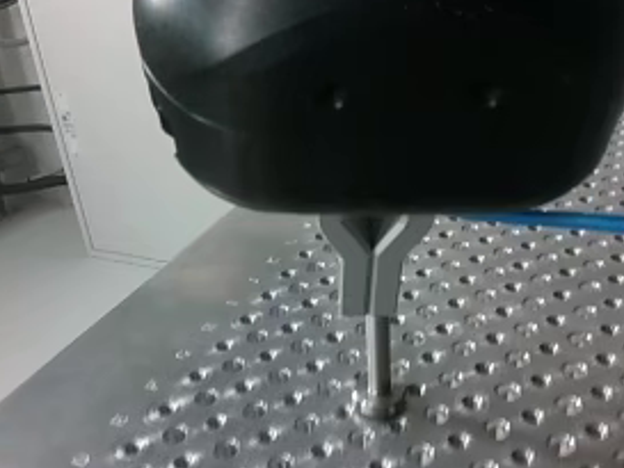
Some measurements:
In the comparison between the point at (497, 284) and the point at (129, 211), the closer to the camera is the point at (497, 284).
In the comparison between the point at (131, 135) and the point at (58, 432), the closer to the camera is the point at (58, 432).
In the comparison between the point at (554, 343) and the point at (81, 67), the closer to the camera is the point at (554, 343).
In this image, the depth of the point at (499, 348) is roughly 26.8 cm.
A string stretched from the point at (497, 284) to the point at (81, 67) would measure 137.3 cm.
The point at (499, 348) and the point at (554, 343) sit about 2.2 cm from each other.
